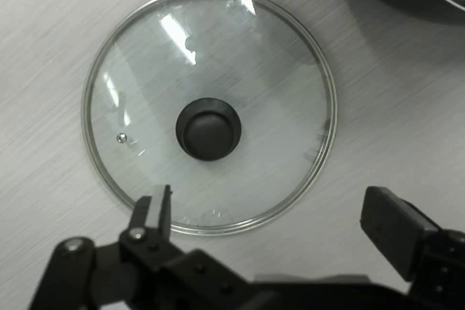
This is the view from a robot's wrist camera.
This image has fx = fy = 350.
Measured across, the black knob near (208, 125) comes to 5.6 cm.
